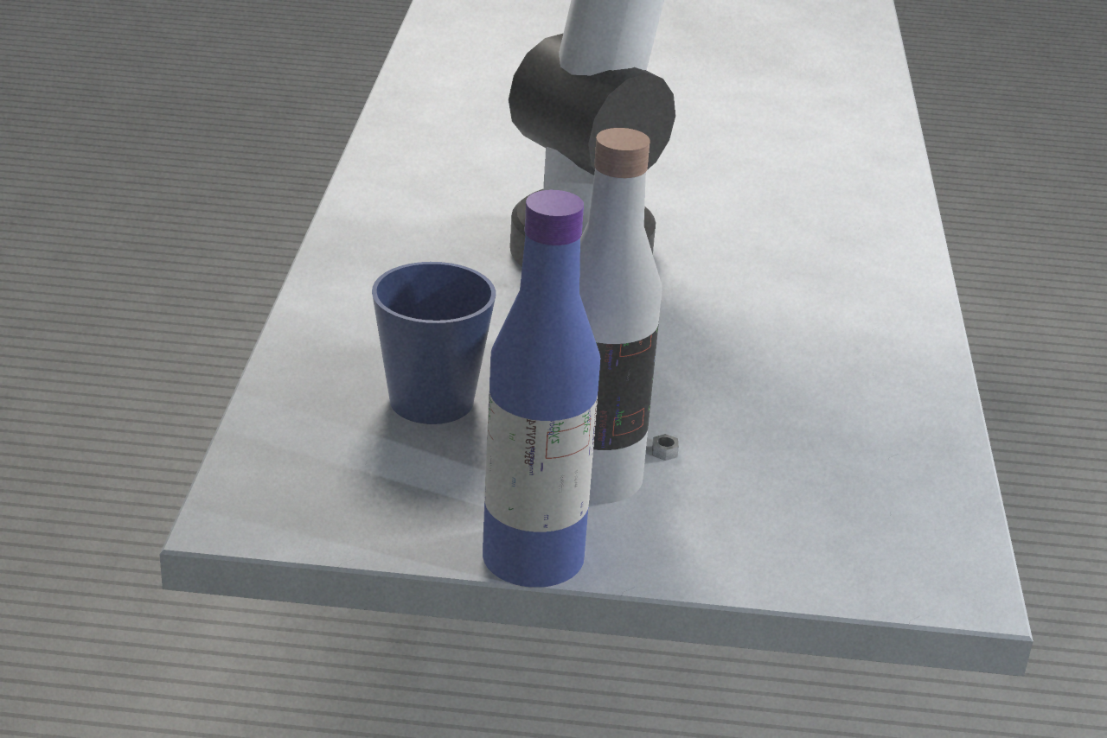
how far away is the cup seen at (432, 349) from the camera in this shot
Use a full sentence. The distance between the lens and the cup seen at (432, 349) is 43.2 inches.
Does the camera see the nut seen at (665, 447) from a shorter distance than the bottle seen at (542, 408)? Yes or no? No
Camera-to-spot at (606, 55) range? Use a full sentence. The depth of the spot at (606, 55) is 48.6 inches.
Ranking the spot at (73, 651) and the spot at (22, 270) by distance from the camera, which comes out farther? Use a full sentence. Of the pair the spot at (73, 651) and the spot at (22, 270), the one farther out is the spot at (22, 270).
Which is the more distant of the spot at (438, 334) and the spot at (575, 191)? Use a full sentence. Comparing how far the spot at (438, 334) and the spot at (575, 191) are from the camera, the farther is the spot at (575, 191).
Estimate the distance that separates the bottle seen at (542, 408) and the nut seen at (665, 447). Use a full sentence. Between the bottle seen at (542, 408) and the nut seen at (665, 447), the distance is 7.7 inches.
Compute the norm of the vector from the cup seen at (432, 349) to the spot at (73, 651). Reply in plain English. Straight-line distance, the cup seen at (432, 349) to the spot at (73, 651): 38.5 inches.
